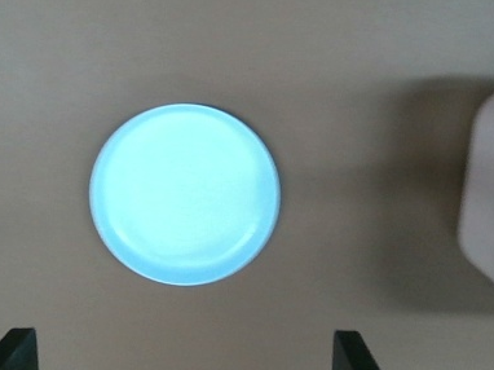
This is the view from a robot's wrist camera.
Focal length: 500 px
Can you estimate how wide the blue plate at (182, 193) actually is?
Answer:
Maybe 0.190 meters.
